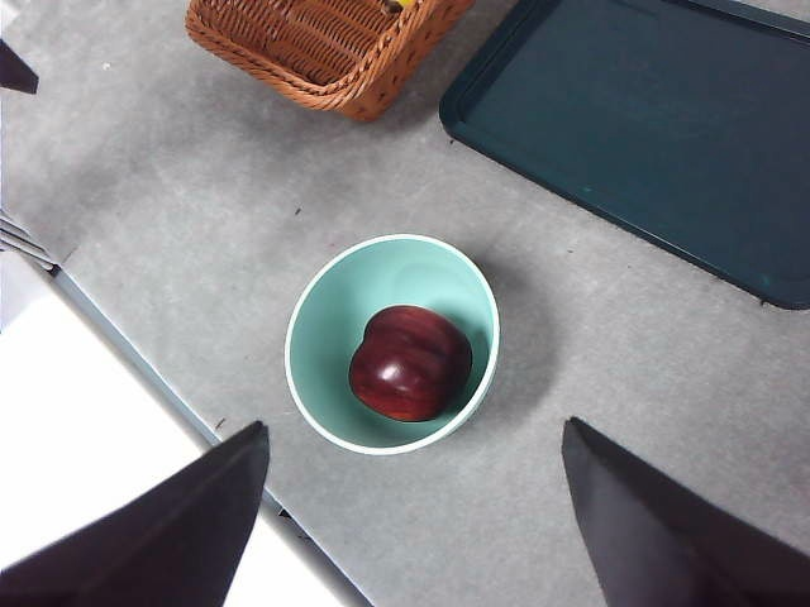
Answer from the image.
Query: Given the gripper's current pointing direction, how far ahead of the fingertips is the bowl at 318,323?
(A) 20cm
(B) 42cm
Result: A
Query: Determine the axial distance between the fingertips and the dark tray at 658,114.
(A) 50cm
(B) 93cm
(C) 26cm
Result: C
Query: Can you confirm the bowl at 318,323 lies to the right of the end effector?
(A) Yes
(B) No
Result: B
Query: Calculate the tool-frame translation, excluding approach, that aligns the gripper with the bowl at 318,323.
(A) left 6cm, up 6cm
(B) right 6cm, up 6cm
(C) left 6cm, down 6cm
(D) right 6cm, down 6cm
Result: C
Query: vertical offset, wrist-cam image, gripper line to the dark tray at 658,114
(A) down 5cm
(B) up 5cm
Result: B
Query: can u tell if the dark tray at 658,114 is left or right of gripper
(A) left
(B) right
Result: B
